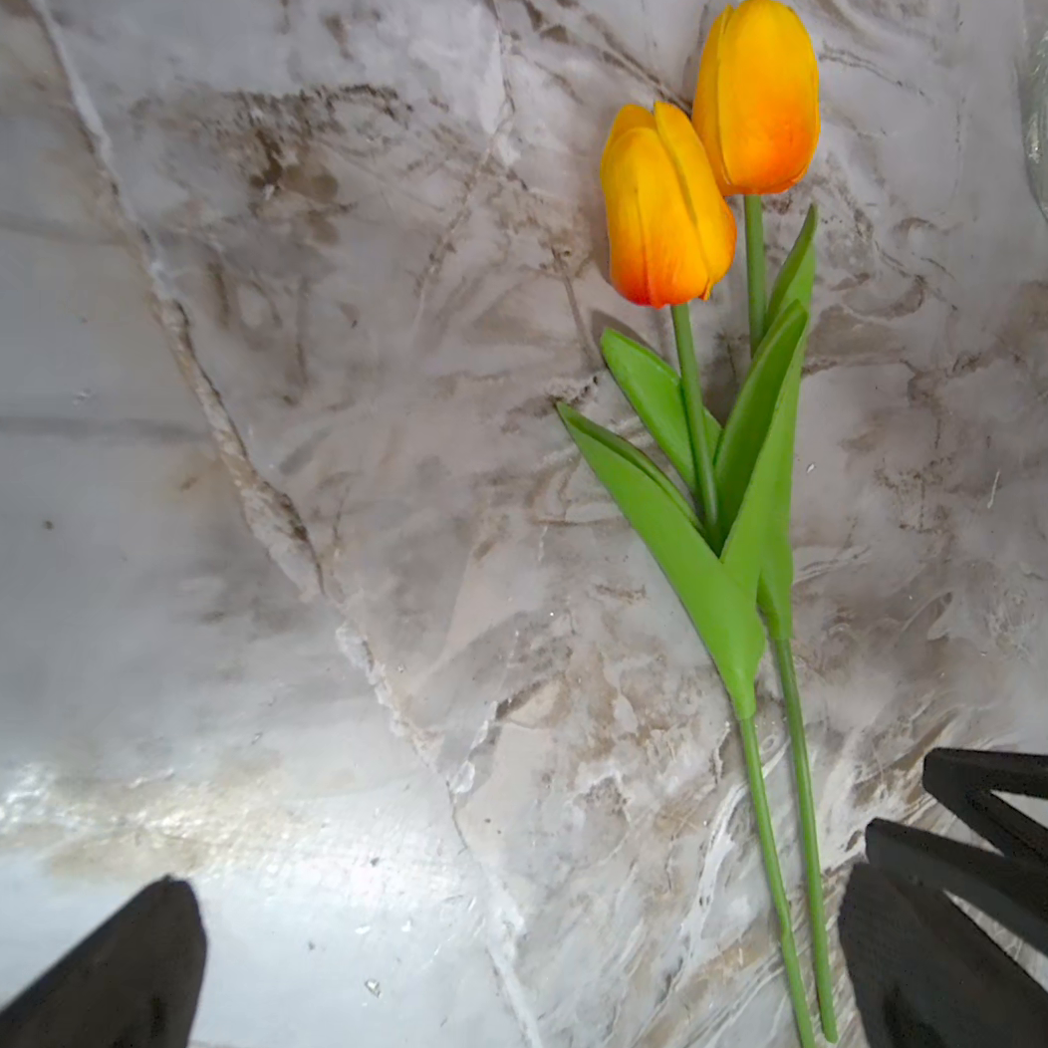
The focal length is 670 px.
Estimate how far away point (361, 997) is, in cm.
17.5
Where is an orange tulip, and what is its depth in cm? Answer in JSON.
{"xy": [669, 220], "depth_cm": 16.6}
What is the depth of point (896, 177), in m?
0.235
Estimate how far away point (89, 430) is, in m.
0.137
